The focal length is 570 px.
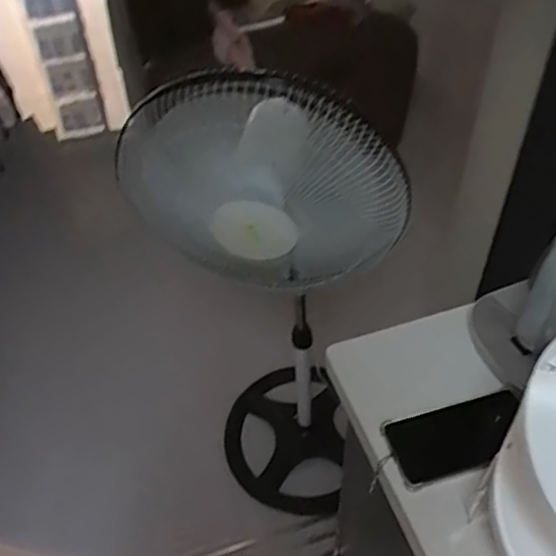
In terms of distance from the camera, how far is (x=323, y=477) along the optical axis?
1.433 m

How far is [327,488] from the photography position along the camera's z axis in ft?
4.654

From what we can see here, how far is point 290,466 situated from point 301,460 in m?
0.030

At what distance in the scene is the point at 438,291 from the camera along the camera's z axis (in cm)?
140.1

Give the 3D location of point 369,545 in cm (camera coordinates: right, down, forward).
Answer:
(20.1, 58.7, 125.9)

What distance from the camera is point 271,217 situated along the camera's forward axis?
796 millimetres

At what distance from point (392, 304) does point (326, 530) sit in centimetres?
56.5

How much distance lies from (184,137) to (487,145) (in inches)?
21.06

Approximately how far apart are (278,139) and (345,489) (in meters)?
0.810

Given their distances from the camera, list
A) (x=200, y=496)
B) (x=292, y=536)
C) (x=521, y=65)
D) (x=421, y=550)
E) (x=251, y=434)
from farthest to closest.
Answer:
(x=251, y=434) > (x=292, y=536) > (x=200, y=496) > (x=521, y=65) > (x=421, y=550)

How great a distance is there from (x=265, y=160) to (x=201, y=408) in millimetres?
418

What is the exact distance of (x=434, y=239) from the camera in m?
1.323

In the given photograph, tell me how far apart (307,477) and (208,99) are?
40.82 inches

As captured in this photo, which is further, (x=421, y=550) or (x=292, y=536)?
(x=292, y=536)

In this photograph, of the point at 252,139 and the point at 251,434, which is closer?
the point at 252,139

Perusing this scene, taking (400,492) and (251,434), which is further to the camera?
(251,434)

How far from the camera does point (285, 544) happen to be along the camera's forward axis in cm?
136.4

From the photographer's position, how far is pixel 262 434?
4.956 feet

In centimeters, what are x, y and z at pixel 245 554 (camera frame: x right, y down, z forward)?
(-7.7, 65.2, 135.3)

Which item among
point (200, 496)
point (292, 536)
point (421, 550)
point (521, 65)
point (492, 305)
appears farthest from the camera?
point (292, 536)

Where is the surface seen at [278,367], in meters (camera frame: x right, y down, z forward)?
(0.001, 0.248, 1.584)

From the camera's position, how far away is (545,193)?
2.624ft

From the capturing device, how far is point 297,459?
146.9 cm
